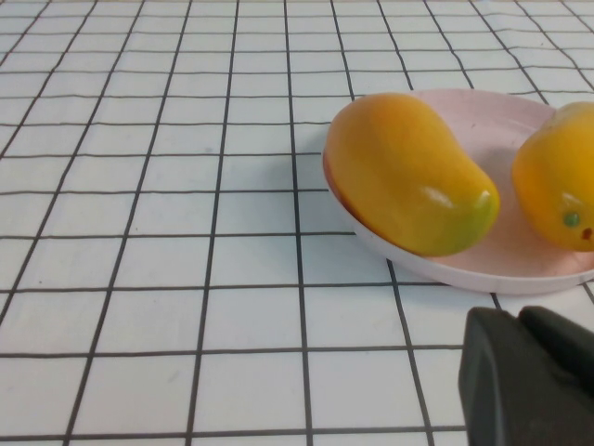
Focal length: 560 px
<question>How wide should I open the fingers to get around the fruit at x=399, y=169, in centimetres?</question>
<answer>Approximately 6.2 cm.</answer>
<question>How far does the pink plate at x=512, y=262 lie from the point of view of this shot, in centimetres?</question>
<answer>The pink plate at x=512, y=262 sits about 29.6 cm away.</answer>
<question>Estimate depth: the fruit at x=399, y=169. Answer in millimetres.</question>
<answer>It's 267 mm away.</answer>
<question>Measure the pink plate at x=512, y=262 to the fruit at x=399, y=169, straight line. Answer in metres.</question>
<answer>Straight line: 0.084 m.</answer>
